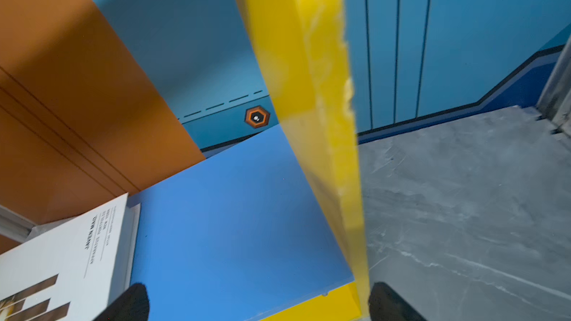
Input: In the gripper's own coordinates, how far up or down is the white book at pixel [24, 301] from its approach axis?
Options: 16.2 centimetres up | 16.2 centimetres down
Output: 16.2 centimetres down
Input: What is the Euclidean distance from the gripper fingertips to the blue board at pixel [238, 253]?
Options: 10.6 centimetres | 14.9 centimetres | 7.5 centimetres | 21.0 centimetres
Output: 14.9 centimetres
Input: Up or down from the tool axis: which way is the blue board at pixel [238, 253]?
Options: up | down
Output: down
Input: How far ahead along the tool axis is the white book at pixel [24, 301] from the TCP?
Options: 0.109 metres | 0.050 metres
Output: 0.109 metres
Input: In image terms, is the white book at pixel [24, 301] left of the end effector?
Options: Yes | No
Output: Yes
